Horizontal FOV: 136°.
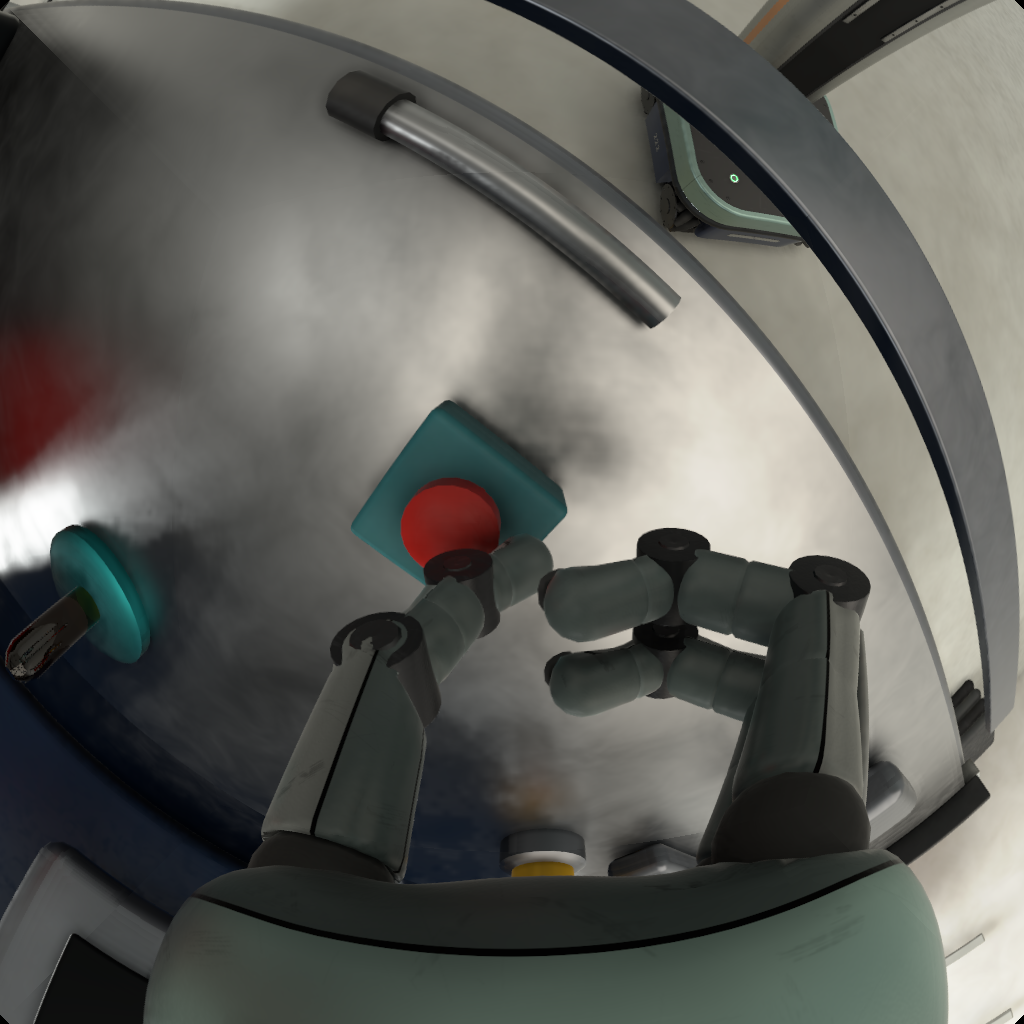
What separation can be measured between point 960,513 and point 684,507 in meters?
0.440

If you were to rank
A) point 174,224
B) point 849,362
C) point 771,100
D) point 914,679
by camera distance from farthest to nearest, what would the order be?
point 849,362, point 914,679, point 771,100, point 174,224

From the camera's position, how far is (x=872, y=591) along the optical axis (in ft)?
0.591

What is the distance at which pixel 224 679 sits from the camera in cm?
21.4

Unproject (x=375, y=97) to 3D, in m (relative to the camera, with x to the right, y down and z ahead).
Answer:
(-0.045, -0.138, 0.092)

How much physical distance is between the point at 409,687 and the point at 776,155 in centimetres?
37.0

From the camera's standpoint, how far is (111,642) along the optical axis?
195 mm

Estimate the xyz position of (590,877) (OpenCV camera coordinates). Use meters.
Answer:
(0.008, 0.036, 0.031)

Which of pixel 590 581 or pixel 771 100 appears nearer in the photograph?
pixel 590 581

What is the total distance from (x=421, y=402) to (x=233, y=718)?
0.252 m

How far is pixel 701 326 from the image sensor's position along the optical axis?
0.138 m

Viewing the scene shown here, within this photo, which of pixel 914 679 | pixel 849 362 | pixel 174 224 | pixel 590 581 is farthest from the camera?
pixel 849 362

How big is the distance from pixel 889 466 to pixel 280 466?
1603 millimetres

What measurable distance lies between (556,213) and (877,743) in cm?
44.1

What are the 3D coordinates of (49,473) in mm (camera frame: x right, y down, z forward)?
(-301, -25, 164)

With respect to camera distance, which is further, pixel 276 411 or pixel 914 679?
pixel 914 679

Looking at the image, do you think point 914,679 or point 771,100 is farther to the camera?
point 914,679

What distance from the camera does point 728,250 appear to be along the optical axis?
33.42 inches

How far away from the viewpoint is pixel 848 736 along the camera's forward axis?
1.44 inches

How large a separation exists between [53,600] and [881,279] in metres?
0.715

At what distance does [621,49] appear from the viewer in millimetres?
167

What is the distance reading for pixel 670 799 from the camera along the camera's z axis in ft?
0.813

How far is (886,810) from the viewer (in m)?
0.212
